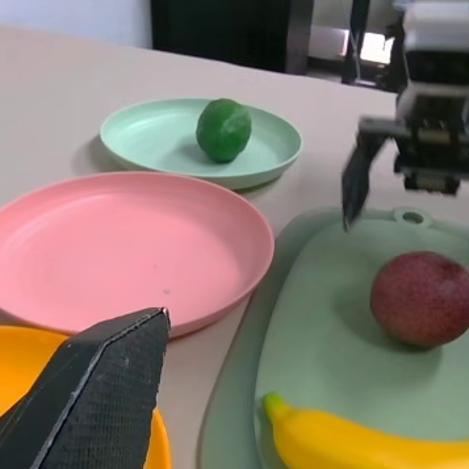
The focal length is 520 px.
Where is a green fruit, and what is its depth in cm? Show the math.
Location: (225, 125)
Endpoints: (210, 157), (237, 103)
Apparent size = sqrt((237 - 210)**2 + (157 - 103)**2) = 60 px
True size ~ 5.8 cm
Distance from the camera = focal length * true size / apparent size = 520 * 5.8 / 60 = 50.3 cm
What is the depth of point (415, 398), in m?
0.286
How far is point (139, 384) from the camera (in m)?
0.085
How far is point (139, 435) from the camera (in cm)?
8.5
